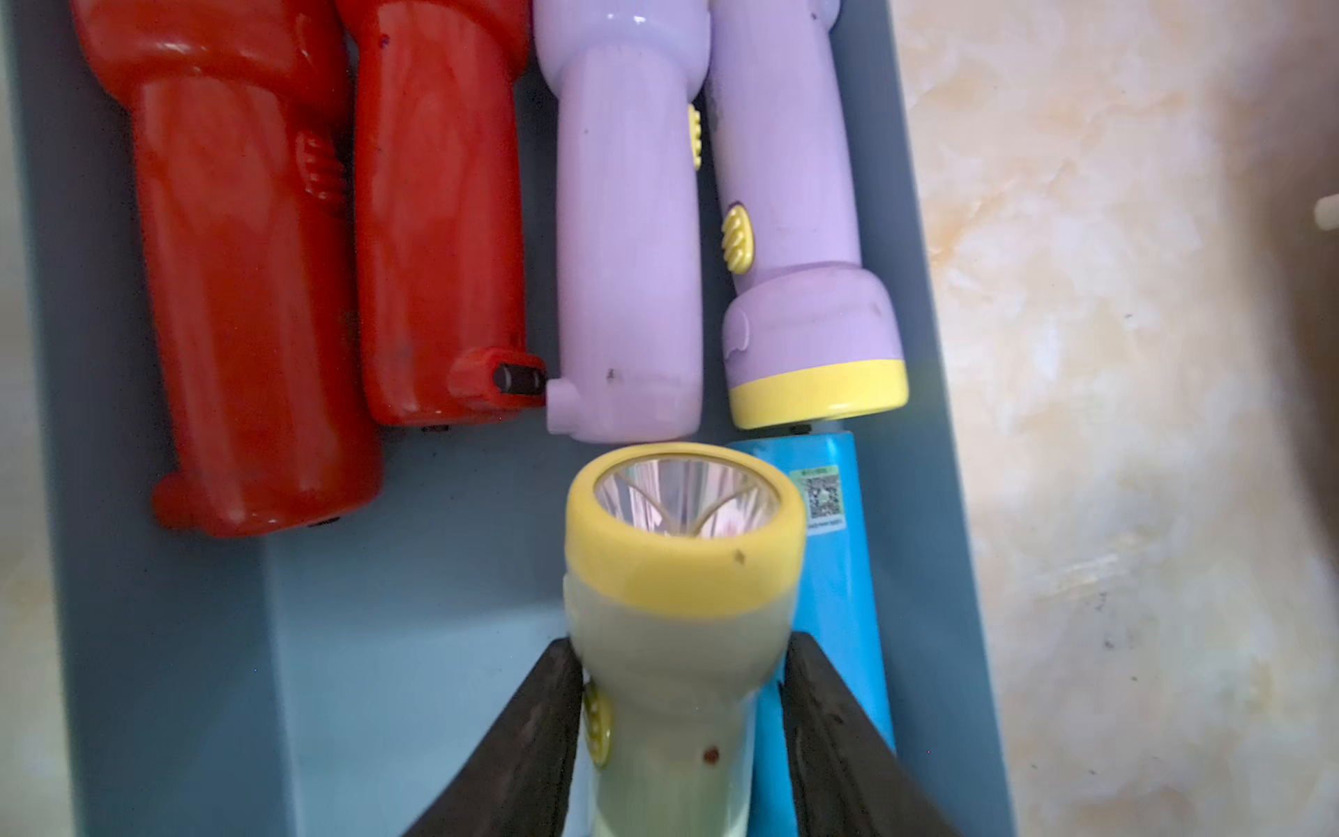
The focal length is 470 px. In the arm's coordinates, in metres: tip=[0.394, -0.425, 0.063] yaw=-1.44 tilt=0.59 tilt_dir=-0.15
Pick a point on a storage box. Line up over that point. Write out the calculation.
Storage box: at (295, 672)
Where the gripper would land: (674, 668)
Gap right in the picture ≈ -0.091 m
Gap up in the picture ≈ -0.011 m
Picture right, in the arm's axes = (cos(yaw), sin(yaw)) = (cos(-1.44), sin(-1.44)) = (0.130, -0.991)
Picture up, in the arm's axes = (-sin(yaw), cos(yaw)) = (0.991, 0.130)
Move = gap right × picture right + gap up × picture up = -0.091 × (0.130, -0.991) + (-0.011) × (0.991, 0.130) = (-0.023, 0.089) m
New position = tip + move = (0.394, -0.425) + (-0.023, 0.089) = (0.371, -0.336) m
Length of the move = √((-0.023)² + 0.089²) = 0.092 m
Lined up already (within 0.02 m)? 0.092 ≥ 0.02, so no
